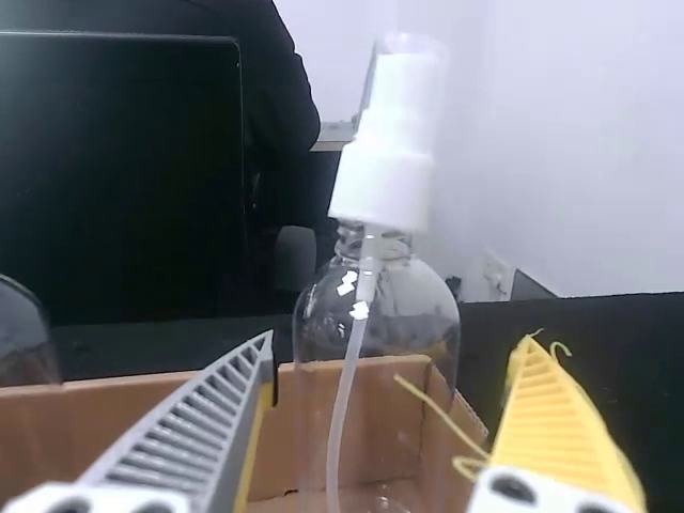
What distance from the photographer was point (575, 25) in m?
1.006

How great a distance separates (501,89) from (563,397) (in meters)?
1.329

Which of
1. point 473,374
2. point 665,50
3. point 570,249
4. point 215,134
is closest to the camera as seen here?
point 473,374

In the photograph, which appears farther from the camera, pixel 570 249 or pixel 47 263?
pixel 570 249

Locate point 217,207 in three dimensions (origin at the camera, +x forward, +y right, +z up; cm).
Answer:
(48.5, -11.2, 4.3)

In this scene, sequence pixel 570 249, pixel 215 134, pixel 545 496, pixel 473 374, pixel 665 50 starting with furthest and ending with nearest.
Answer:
pixel 570 249, pixel 665 50, pixel 215 134, pixel 473 374, pixel 545 496

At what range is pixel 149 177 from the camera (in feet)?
1.492

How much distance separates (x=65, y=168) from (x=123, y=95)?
0.272 feet

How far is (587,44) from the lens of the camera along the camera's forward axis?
3.207 ft

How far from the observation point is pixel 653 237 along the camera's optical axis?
881 mm

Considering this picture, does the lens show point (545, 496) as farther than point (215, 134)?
No

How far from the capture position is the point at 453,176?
1.508 metres

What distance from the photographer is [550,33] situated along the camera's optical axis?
42.56 inches

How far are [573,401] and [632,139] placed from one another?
973 millimetres

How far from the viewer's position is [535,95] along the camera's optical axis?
1.159 metres

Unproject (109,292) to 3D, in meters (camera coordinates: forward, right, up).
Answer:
(0.494, -0.223, -0.043)

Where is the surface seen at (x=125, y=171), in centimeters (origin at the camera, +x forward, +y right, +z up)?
(44.6, -18.7, 7.2)

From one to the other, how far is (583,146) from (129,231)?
94.0 cm

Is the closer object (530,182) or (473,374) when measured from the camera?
(473,374)

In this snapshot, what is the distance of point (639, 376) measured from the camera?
26.4 centimetres

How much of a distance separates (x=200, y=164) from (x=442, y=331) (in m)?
0.386

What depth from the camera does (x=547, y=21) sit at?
42.85 inches

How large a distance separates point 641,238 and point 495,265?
21.68 inches
